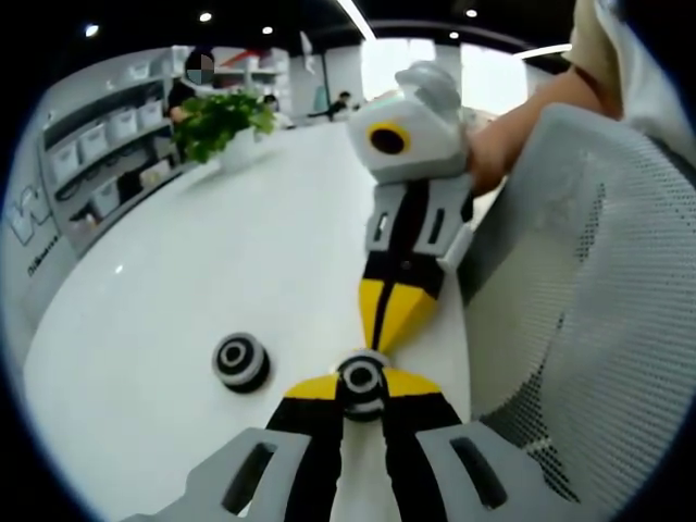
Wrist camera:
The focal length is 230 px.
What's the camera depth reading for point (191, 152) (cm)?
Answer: 54.3 centimeters.
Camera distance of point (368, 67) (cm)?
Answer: 336.6 centimeters.
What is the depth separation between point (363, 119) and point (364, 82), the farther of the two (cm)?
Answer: 345.1 centimeters.
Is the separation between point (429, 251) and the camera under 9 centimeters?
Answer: No.
